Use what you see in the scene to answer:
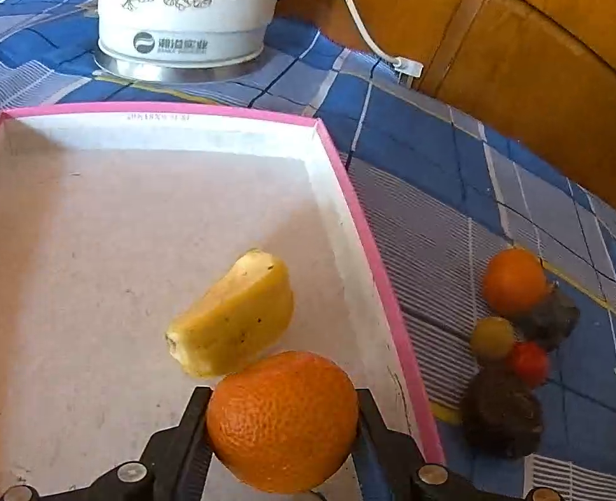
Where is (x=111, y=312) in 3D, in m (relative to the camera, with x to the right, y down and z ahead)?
(-0.075, 0.022, 0.135)

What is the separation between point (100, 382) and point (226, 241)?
83mm

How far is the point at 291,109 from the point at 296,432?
24.2 centimetres

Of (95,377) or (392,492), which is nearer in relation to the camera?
(392,492)

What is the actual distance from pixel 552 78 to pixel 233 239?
1.433 ft

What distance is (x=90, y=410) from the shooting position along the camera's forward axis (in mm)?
109

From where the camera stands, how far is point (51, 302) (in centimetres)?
12.9

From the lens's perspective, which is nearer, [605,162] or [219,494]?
[219,494]

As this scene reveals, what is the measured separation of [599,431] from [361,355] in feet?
0.610

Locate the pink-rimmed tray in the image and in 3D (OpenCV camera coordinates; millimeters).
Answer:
[373,259], at (26, 3, 156)

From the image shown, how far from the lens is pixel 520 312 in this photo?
0.196m

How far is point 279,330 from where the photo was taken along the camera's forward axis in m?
0.131

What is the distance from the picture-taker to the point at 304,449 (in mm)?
81

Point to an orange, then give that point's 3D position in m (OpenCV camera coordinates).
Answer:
(284,422), at (-0.005, 0.038, 0.082)

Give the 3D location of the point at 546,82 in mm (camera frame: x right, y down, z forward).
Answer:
(289, -210, 378)

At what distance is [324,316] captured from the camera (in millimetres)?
162

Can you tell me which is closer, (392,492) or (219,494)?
(392,492)

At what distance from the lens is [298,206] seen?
202 mm

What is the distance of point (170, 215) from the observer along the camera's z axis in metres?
0.174
